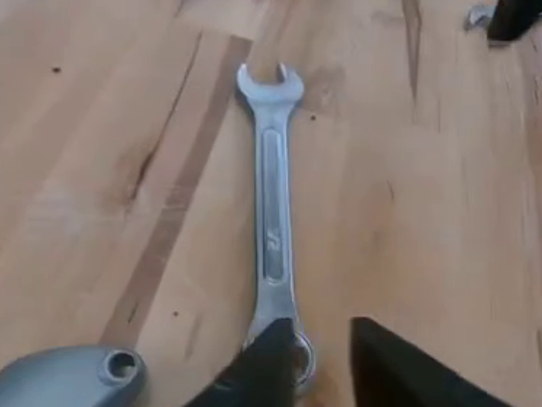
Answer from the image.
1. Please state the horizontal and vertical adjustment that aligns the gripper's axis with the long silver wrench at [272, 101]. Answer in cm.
1.4 cm to the left / 5.2 cm up.
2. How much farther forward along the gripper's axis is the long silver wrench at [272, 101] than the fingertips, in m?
0.085 m.
